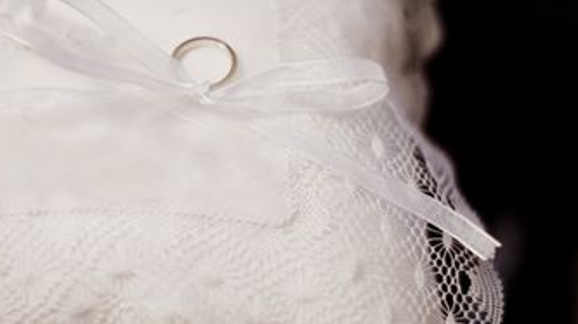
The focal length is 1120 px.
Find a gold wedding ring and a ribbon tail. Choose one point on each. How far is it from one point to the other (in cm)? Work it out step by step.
Gold wedding ring: at (209, 42), depth: about 36.2 cm
Ribbon tail: at (391, 191), depth: about 35.5 cm
Difference across the image: about 7.5 cm
Depth difference = 36.2 - 35.5 = 0.7 cm
Straight-line distance = sqrt(difference across the image^2 + depth difference^2) = sqrt(7.5^2 + 0.7^2) = 7.5 cm
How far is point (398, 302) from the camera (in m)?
0.34
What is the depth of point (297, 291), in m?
0.34
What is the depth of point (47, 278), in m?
0.34
